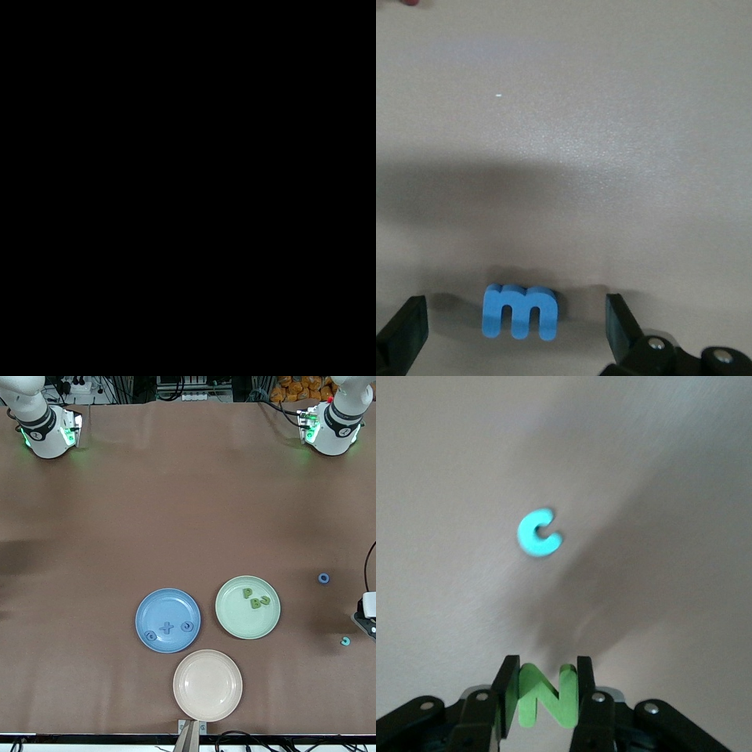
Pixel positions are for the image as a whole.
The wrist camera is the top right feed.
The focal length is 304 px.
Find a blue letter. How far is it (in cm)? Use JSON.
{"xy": [519, 311], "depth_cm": 14.1}
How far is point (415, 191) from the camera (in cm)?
14.4
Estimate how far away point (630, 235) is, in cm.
15.0
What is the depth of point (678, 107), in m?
0.147
